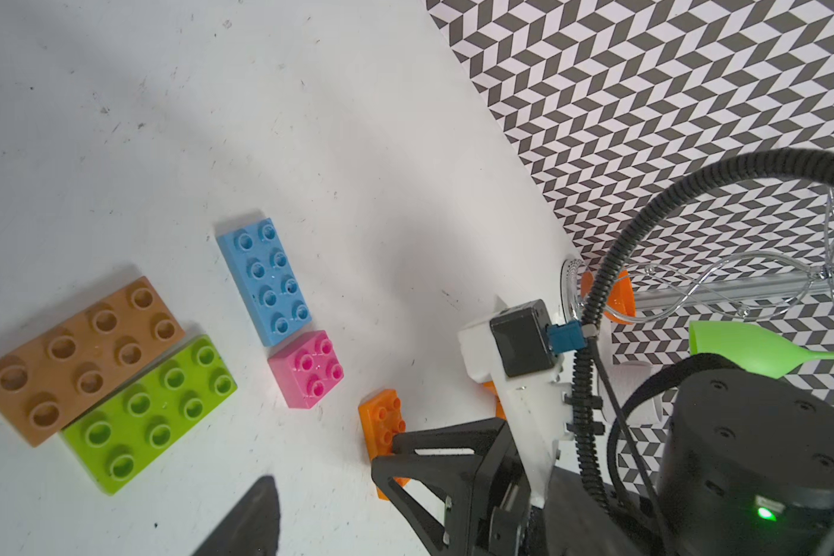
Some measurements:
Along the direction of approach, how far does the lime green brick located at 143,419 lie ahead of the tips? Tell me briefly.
The lime green brick located at 143,419 is 2.6 in ahead.
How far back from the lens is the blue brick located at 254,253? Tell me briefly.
It's about 9.3 in away.
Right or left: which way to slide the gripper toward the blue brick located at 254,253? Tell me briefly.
For the blue brick located at 254,253, it's left.
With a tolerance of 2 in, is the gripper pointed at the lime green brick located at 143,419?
no
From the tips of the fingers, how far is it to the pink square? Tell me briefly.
My estimate: 5.8 in.
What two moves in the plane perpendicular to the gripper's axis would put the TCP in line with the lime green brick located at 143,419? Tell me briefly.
Go 4.3 in to the left and 2.2 in down.
